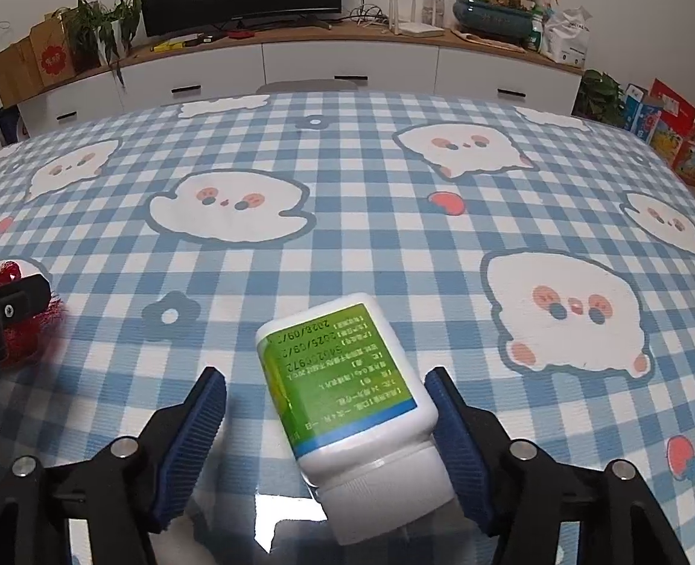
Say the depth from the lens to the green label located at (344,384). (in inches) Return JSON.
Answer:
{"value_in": 3.7}
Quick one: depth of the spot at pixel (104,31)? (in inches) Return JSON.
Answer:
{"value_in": 34.3}
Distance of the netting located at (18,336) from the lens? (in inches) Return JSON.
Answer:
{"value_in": 5.0}
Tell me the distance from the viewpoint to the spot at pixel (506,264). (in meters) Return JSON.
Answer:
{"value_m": 0.183}
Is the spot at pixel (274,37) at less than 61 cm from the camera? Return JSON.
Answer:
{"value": false}
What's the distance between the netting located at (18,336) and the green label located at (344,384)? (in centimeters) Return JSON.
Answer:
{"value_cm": 16.1}
